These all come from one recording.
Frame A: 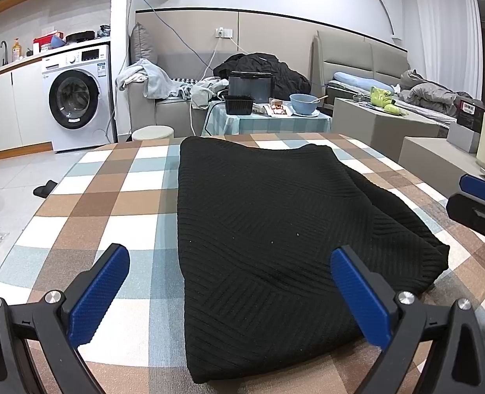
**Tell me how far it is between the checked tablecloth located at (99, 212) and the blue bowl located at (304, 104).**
1217 mm

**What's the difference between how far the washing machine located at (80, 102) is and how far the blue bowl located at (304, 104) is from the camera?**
367 mm

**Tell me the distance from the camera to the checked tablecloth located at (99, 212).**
288 mm

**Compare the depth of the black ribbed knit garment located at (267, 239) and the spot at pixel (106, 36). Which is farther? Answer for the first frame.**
the spot at pixel (106, 36)

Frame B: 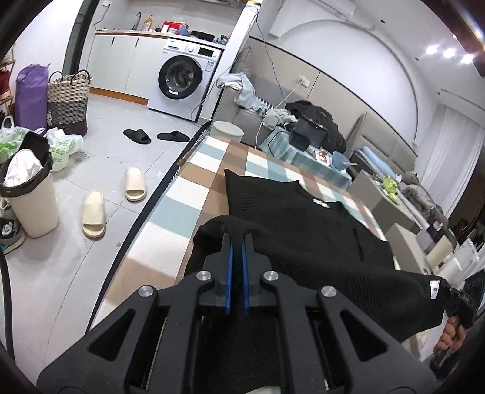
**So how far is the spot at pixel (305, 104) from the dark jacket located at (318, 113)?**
275 mm

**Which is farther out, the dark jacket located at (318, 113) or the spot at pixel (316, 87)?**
the spot at pixel (316, 87)

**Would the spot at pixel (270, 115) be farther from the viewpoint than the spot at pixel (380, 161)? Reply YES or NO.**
NO

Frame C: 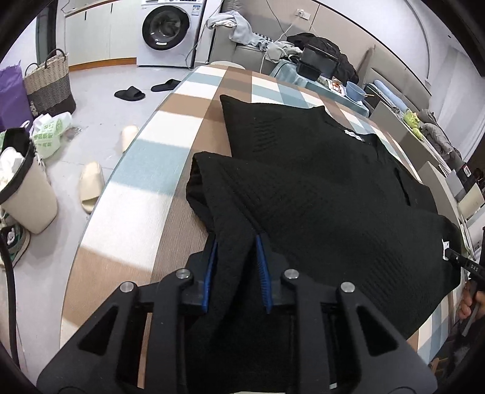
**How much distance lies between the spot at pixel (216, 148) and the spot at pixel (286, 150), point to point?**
83 mm

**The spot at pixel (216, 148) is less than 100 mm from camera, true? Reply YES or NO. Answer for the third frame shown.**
NO

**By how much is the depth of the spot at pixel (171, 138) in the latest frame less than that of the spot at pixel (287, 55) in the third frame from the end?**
2321 mm

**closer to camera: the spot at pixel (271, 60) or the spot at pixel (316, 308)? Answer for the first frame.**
the spot at pixel (316, 308)

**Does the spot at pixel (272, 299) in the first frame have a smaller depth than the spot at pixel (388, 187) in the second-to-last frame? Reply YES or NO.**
YES

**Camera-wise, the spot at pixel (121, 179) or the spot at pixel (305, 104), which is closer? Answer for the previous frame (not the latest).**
the spot at pixel (121, 179)

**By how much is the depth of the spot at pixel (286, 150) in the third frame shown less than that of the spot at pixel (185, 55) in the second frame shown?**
1391 mm

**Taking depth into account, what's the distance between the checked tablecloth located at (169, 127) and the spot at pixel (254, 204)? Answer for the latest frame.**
152 mm

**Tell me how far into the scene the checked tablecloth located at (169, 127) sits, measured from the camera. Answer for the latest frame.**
218 mm

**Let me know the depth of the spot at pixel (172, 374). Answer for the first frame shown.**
133 mm

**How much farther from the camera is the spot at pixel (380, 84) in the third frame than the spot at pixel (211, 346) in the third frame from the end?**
1666 mm

